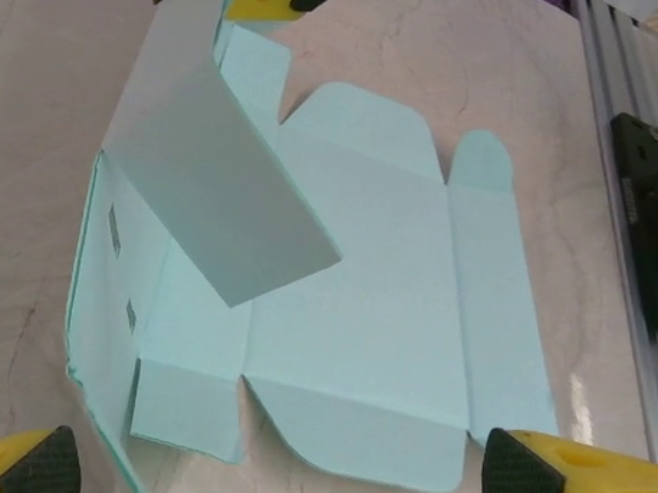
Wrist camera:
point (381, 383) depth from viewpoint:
23.8cm
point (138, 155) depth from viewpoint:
11.6cm
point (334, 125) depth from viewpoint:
31.6cm
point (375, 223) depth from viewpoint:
28.8cm
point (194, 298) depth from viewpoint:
22.0cm
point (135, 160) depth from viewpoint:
11.7cm
